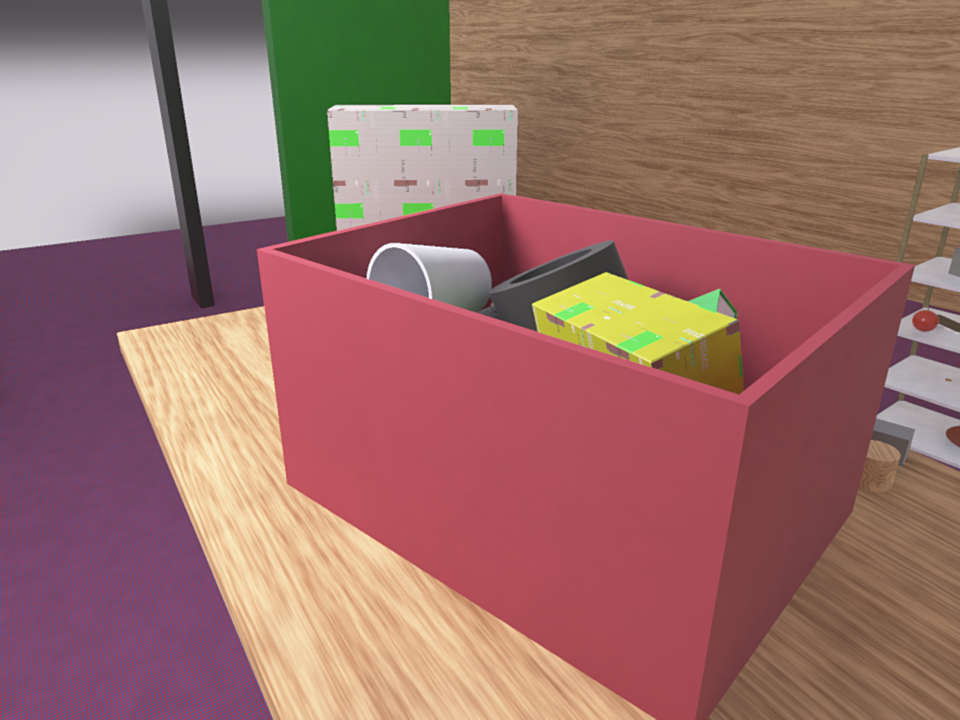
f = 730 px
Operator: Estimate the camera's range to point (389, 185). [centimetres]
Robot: 79.8 cm
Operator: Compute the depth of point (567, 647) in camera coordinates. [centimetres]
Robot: 47.0 cm
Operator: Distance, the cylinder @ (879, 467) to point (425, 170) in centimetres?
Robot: 53.3 cm
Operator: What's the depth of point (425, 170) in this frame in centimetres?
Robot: 79.3 cm
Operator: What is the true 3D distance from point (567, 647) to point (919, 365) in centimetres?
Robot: 234.3 cm
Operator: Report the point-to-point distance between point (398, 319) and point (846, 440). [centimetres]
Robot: 33.1 cm
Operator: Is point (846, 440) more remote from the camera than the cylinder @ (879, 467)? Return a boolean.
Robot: false
